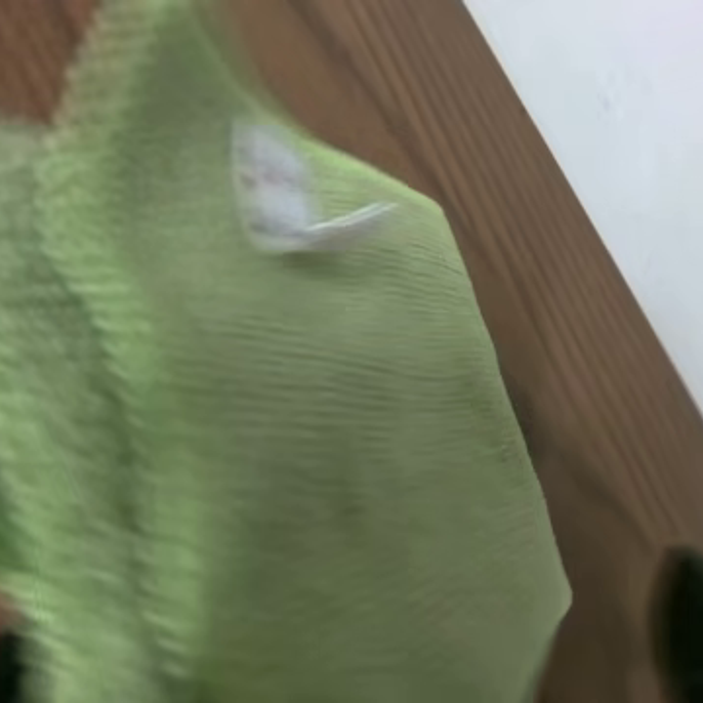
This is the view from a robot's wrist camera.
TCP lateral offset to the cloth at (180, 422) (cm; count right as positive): -5.6
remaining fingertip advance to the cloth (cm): 6.1
